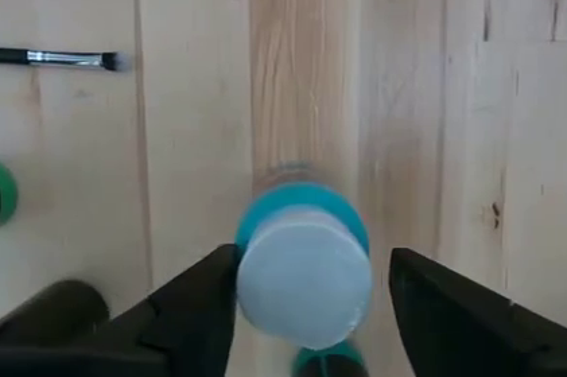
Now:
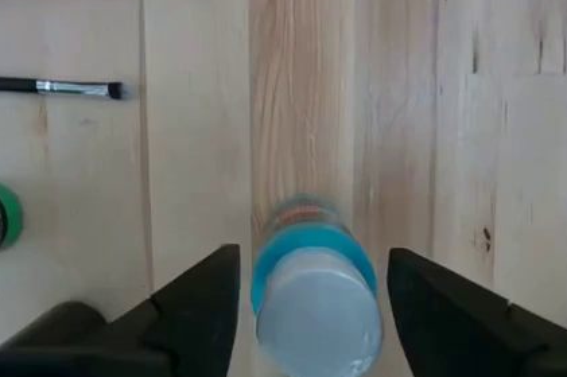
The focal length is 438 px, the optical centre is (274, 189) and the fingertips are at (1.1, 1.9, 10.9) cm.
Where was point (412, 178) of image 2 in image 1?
[419, 149]
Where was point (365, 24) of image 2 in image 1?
out of view
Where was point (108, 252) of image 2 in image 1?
[105, 229]
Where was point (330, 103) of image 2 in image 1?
[334, 72]
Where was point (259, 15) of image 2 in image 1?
out of view
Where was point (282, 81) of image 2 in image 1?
[284, 50]
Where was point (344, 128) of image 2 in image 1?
[348, 99]
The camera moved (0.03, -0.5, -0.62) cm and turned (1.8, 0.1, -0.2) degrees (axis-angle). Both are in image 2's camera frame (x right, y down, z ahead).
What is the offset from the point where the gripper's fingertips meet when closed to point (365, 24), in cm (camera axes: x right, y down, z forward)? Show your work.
In image 1: out of view, so can't triangulate
Depth by eye ~ 17.9 cm
Right of the camera = (x - centre x) * depth / focal length = (365 - 274) * 17.9 / 438 = 3.7 cm
Down from the camera = (y - centre y) * depth / focal length = (24 - 189) * 17.9 / 438 = -6.7 cm
Offset = (right, down, depth) - fingertips = (3.7, -6.7, 17.9) - (1.1, 1.9, 10.9) = (2.6, -8.6, 7.0) cm
If I closed now, would that point be between the fingertips? no
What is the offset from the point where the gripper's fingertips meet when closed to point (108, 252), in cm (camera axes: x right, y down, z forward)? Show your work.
In image 1: (105, 229)
Lens distortion: small
Corrected for the turn = (105, 229) rotated by (-1.8, -0.1, 0.2) degrees = (103, 242)
Shift in y = 242 - 252 = -10 px
Pixels from centre = 242 - 189 = 53 px
Depth = (focal length * move down - pixels from centre * move ahead) / shift = (438 * (-0.5) - 53 * (-0.62)) / (-10) = (-219 - (-32.86)) / (-10) = -186.14 / (-10) = 18.6 cm
Right of the camera = (x - centre x) * depth / focal length = (108 - 274) * 18.6 / 438 = -7.0 cm
Down from the camera = (y - centre y) * depth / focal length = (252 - 189) * 18.6 / 438 = 2.7 cm
Offset = (right, down, depth) - fingertips = (-7.0, 2.7, 18.6) - (1.1, 1.9, 10.9) = (-8.1, 0.8, 7.7) cm
If I closed now, would that point be between the fingertips? no
